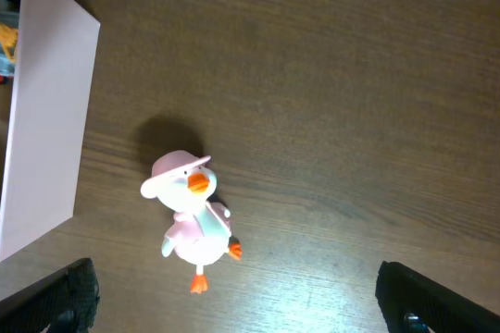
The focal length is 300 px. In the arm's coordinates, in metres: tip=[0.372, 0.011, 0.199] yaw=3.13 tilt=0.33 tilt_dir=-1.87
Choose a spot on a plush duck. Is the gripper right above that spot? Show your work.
Plush duck: pixel (181, 183)
Spot straight below the gripper: (221, 177)
Gap right in the image ≈ -0.034 m
Gap up in the image ≈ 0.004 m
Image right, in the arm's axes = (cos(yaw), sin(yaw)) = (cos(3.13), sin(3.13)) = (-1.000, 0.012)
Image up, in the arm's axes = (-sin(yaw), cos(yaw)) = (-0.012, -1.000)
Move = gap right * image right + gap up * image up = -0.034 * (-1.000, 0.012) + 0.004 * (-0.012, -1.000) = (0.034, -0.004) m
New position = tip + move = (0.372, 0.011) + (0.034, -0.004) = (0.406, 0.007) m
Distance to move = sqrt(0.034^2 + (-0.004)^2) = 0.034 m
Lined up (within 0.02 m)? 0.034 >= 0.02, so no
